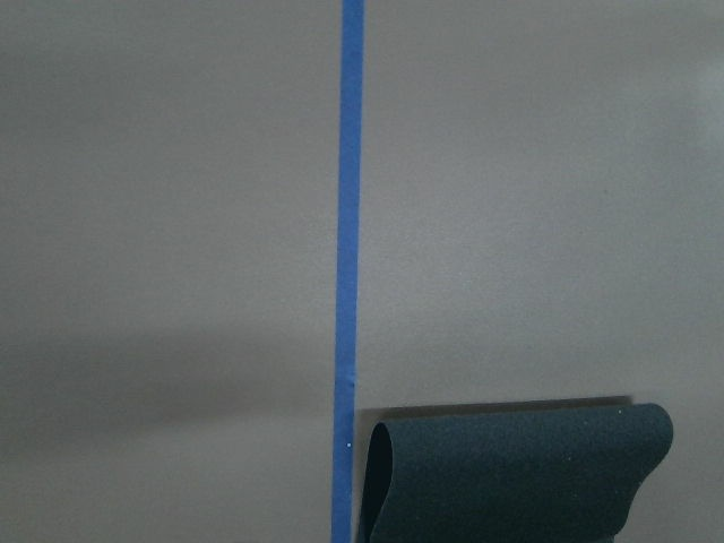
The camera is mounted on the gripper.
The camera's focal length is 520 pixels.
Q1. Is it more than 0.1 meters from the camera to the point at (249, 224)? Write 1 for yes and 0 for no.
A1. 1

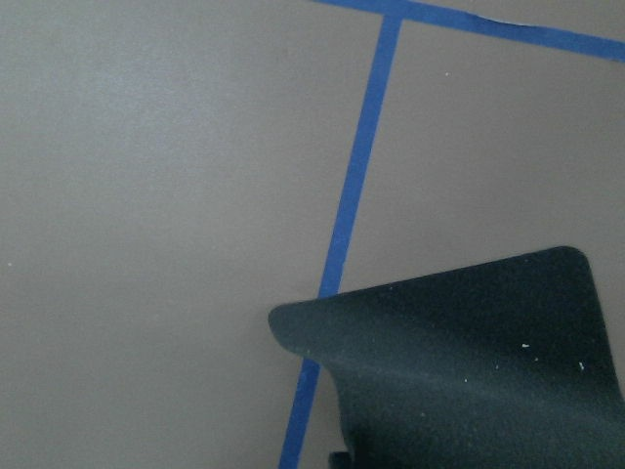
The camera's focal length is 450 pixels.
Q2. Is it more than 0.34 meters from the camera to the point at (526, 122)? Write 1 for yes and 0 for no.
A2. 0

